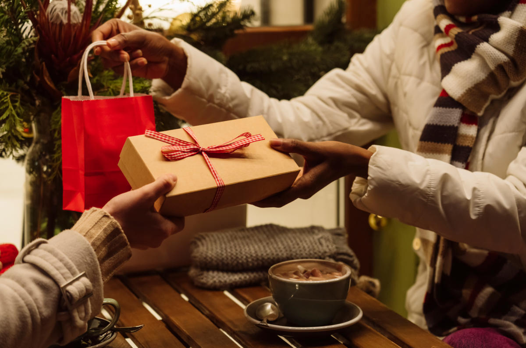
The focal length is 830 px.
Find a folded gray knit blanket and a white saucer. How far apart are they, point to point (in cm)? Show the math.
Folded gray knit blanket: pixel (261, 252), depth ≈ 131.8 cm
White saucer: pixel (296, 331), depth ≈ 109.7 cm
Gap in the image plane ≈ 9.4 cm
Depth gap = 131.8 - 109.7 = 22.1 cm
Straight-line distance = √(gap in the image plane² + depth gap²) = √(9.4² + 22.1²) = 24.0 cm
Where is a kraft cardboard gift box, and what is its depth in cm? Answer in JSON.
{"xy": [195, 173], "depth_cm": 106.4}
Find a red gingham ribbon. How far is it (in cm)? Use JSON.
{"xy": [195, 149], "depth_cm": 109.5}
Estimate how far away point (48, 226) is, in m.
1.355
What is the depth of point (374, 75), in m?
1.577
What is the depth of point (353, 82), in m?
1.580
